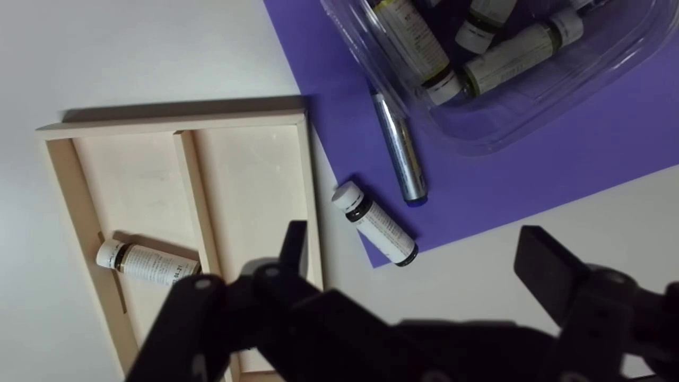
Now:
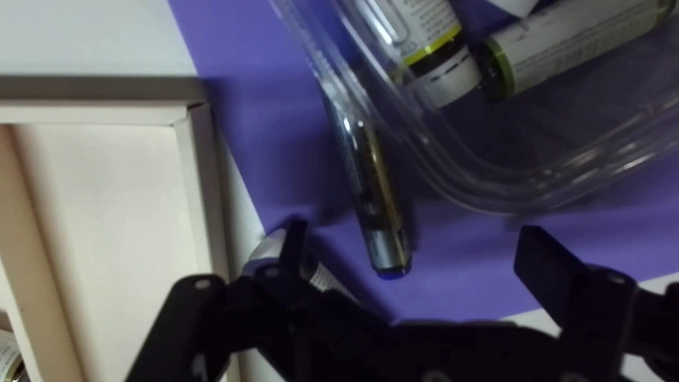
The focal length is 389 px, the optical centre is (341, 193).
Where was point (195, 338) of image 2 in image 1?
on the gripper
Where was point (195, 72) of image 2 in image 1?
[299, 92]
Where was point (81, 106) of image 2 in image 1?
[245, 117]
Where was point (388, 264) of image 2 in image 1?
[414, 197]
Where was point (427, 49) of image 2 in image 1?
[432, 74]
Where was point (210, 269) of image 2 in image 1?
[313, 205]
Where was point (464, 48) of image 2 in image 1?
[452, 71]
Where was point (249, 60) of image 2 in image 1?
[330, 83]
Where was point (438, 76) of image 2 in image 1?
[438, 88]
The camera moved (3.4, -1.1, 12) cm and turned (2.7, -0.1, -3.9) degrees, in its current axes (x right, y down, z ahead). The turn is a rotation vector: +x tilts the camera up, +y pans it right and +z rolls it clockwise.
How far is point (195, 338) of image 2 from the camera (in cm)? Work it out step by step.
In image 1: it moves with the camera, so can't triangulate
Estimated depth: about 8.7 cm
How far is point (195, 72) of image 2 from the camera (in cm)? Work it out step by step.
In image 1: (299, 92)
Lens distortion: small
Corrected for the turn = (299, 92) rotated by (-2.7, 0.1, 3.9) degrees = (306, 109)
Parallax in x = 306 - 195 = 111 px
Pixels from centre = 306 - 341 = -35 px
Depth = (focal length * move right - pixels from centre * move ahead) / parallax = (389 * 3.4 - (-35) * 12) / 111 = (1322.6 - (-420)) / 111 = 1742.6 / 111 = 15.7 cm
